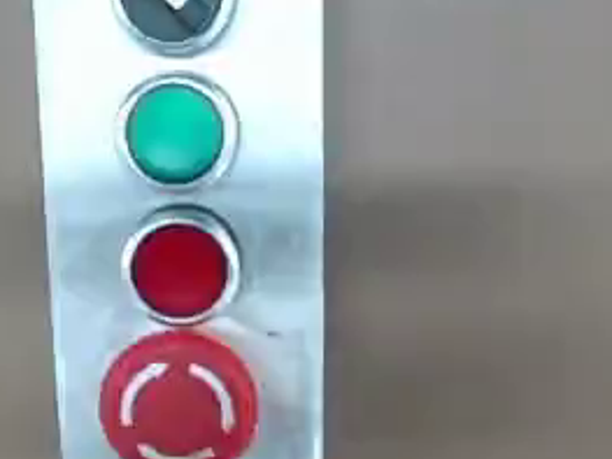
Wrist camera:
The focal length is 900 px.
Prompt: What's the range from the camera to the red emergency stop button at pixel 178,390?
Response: 217 millimetres

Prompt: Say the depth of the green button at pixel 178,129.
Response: 216 millimetres

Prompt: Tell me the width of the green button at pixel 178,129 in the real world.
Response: 23 millimetres

